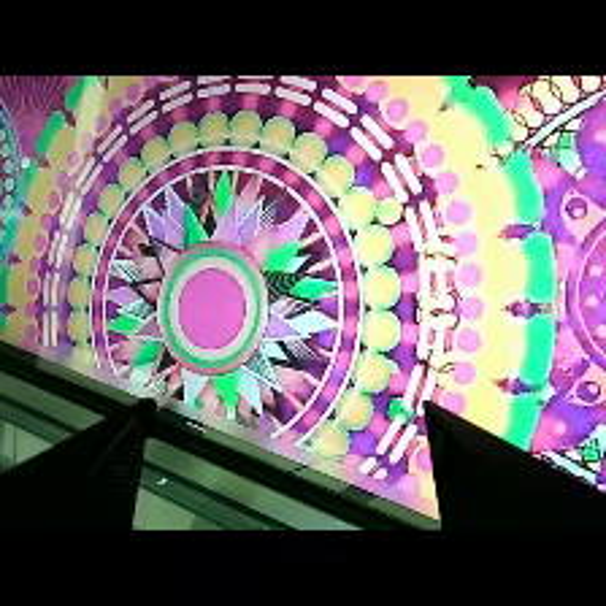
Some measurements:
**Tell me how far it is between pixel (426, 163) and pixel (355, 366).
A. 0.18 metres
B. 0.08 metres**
A

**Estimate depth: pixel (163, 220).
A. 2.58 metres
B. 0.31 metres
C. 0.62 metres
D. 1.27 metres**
C

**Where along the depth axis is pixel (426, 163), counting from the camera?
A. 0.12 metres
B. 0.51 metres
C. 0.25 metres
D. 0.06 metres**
B

